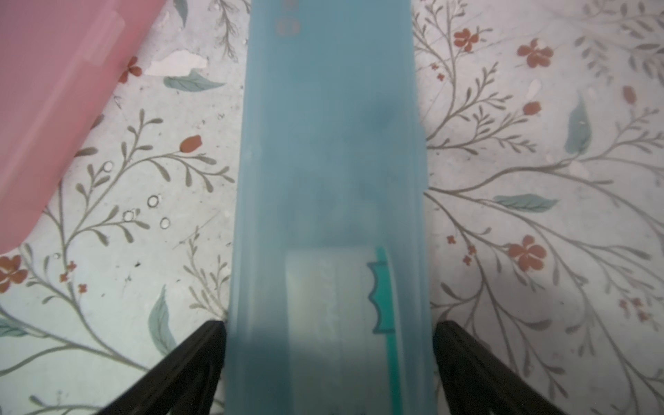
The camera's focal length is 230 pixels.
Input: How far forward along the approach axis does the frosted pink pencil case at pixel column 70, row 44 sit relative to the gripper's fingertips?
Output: 66 mm
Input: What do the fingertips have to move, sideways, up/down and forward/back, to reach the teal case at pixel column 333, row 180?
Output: 1 mm to the right, 47 mm up, 43 mm forward
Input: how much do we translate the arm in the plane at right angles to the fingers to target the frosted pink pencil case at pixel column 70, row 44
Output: 124 mm to the left, 102 mm up
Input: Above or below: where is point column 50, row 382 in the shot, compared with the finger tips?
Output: below
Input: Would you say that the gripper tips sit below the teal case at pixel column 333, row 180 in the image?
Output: yes
